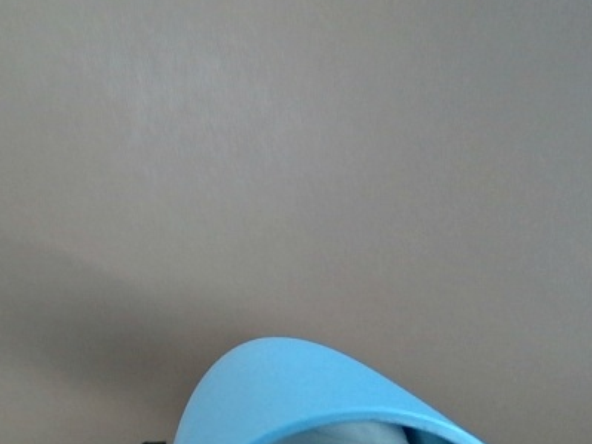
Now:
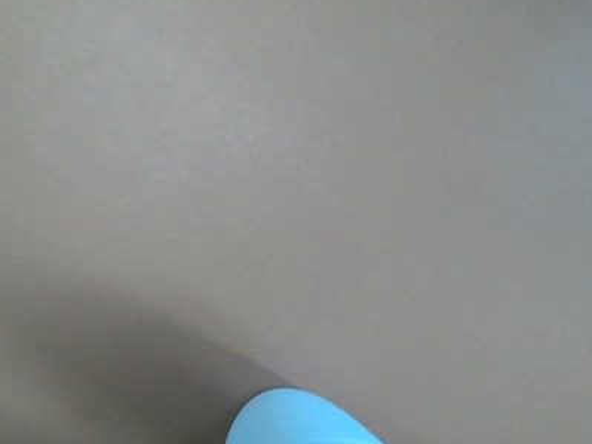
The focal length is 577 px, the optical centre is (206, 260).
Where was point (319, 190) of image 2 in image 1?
[437, 207]
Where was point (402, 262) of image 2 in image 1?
[535, 267]
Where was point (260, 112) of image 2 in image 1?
[364, 136]
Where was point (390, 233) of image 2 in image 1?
[518, 240]
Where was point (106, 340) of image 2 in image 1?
hidden
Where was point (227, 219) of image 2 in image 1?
[346, 251]
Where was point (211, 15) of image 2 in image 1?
[299, 45]
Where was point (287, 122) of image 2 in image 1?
[393, 142]
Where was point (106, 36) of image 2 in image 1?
[194, 85]
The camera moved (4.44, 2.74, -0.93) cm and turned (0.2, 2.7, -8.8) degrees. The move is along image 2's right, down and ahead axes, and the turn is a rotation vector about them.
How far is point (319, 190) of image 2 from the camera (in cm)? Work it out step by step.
Match in image 1: (437, 207)
Lens distortion: small
Corrected for the turn = (437, 207) rotated by (-0.2, -2.7, 8.8) degrees = (411, 243)
Disparity in x = 411 - 319 = 92 px
Pixels from centre = 411 - 206 = 205 px
Depth = (focal length * move right - pixels from centre * move ahead) / disparity = (577 * 4.44 - 205 * (-0.93)) / 92 = (2561.88 - (-190.65)) / 92 = 2752.53 / 92 = 29.9 cm
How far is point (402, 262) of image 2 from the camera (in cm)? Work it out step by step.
Match in image 1: (535, 267)
Lens distortion: small
Corrected for the turn = (535, 267) rotated by (-0.2, -2.7, 8.8) degrees = (495, 316)
Disparity in x = 495 - 402 = 93 px
Pixels from centre = 495 - 206 = 289 px
Depth = (focal length * move right - pixels from centre * move ahead) / disparity = (577 * 4.44 - 289 * (-0.93)) / 93 = (2561.88 - (-268.77)) / 93 = 2830.65 / 93 = 30.4 cm
